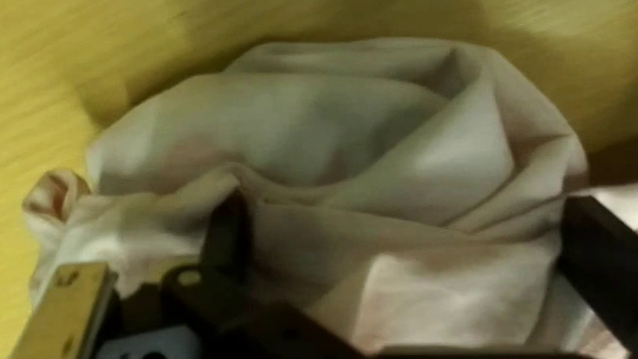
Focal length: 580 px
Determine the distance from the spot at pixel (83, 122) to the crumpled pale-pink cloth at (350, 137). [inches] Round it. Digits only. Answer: 4
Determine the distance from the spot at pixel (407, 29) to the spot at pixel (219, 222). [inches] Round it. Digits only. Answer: 4
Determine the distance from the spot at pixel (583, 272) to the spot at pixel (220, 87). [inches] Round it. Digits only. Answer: 4
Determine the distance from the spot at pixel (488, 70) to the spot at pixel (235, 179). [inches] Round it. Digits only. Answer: 3
